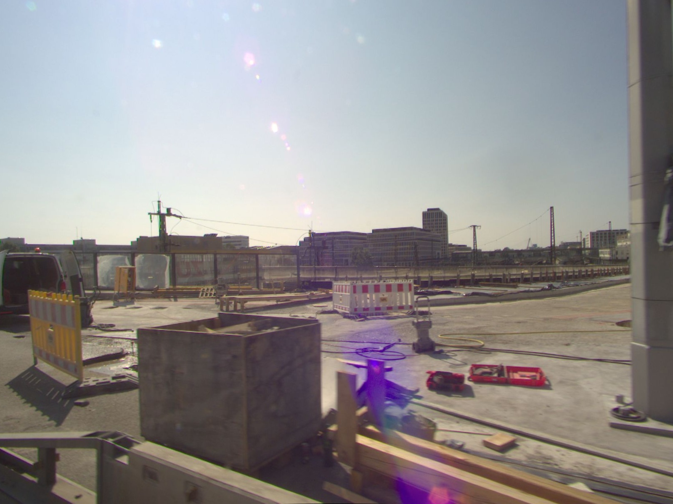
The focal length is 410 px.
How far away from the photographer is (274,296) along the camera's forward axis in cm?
1684

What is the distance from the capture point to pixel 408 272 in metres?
23.6

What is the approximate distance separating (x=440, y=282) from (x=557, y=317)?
12.3 metres

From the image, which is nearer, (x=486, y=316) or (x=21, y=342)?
(x=21, y=342)

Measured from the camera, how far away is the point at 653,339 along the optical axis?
398 centimetres

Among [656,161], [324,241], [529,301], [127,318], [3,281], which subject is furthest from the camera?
[324,241]

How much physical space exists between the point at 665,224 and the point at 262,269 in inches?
701

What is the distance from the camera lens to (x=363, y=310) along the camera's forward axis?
13.2m

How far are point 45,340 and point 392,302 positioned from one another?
37.0 ft

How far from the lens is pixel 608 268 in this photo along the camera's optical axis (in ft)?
146

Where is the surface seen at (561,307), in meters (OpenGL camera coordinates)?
(8.57, -2.04, -15.74)

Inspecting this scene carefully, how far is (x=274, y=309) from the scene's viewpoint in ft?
53.0

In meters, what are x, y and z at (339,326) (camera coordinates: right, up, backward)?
(0.08, -1.89, -10.77)

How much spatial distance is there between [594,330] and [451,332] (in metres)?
3.10

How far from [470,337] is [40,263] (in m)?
13.2

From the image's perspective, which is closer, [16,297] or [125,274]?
[16,297]

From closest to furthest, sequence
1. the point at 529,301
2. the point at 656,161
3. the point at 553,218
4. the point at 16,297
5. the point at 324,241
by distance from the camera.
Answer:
the point at 656,161
the point at 16,297
the point at 529,301
the point at 324,241
the point at 553,218

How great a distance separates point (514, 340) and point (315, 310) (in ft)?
30.1

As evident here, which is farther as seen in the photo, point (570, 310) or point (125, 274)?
point (125, 274)

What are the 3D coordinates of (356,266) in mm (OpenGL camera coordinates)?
(1118, -781, -22386)

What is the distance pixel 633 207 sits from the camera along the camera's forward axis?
410cm

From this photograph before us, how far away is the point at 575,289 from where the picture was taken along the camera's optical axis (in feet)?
78.3

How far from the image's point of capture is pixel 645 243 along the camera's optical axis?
4.07 metres
